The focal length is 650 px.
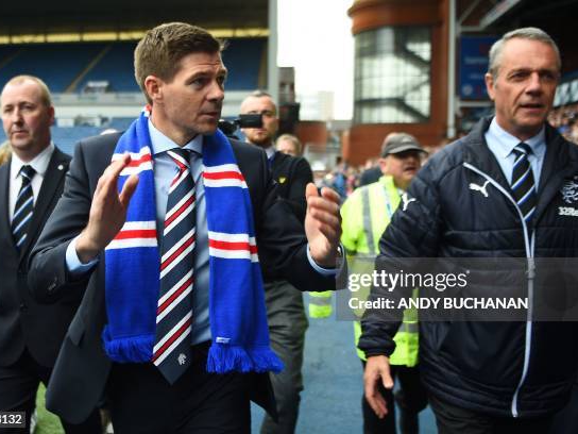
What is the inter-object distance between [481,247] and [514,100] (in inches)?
21.4

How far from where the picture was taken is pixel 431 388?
2387mm

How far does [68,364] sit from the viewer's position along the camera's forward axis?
1.94 metres

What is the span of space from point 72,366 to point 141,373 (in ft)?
0.69

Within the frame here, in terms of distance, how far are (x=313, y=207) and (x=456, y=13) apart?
2038 cm

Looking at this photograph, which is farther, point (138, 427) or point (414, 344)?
point (414, 344)

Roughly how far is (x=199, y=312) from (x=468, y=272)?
950mm

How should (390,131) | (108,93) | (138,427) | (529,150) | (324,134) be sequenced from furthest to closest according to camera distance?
(324,134), (390,131), (108,93), (529,150), (138,427)

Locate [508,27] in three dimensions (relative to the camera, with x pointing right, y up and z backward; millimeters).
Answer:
(6329, 5473, -18759)

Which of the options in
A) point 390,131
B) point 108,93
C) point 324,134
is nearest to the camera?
point 108,93

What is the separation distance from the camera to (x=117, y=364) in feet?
6.60

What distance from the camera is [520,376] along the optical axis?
2.19 m

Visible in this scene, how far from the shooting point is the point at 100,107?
87.7 ft

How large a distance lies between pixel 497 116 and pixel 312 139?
175 ft

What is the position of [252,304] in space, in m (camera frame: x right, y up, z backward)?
(-0.12, -0.28, -2.08)

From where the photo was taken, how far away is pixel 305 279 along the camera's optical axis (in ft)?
6.78

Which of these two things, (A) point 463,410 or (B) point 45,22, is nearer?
(A) point 463,410

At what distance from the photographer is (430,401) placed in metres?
2.44

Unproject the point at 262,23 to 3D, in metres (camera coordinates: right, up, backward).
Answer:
(-1.16, 8.61, -28.81)

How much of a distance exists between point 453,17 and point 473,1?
1.07 m

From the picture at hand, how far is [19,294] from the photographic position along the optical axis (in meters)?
2.83

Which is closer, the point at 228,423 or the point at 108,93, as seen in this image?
the point at 228,423

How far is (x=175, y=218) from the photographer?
6.55ft
